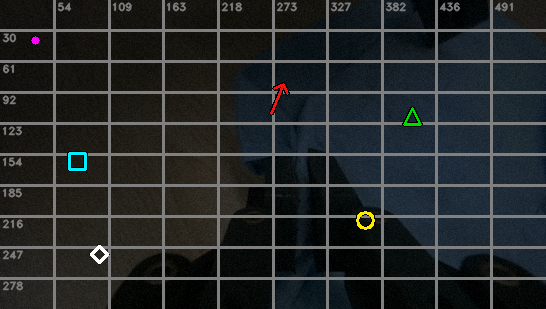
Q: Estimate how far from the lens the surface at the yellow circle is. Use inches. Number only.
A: 2.7
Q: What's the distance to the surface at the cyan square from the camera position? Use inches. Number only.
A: 4.5
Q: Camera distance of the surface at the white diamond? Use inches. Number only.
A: 3.9
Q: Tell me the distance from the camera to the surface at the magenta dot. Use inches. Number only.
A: 5.4
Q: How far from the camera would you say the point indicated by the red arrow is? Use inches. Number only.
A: 4.9
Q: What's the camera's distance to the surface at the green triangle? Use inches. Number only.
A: 4.5
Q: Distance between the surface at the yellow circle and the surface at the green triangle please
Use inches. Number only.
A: 2.6
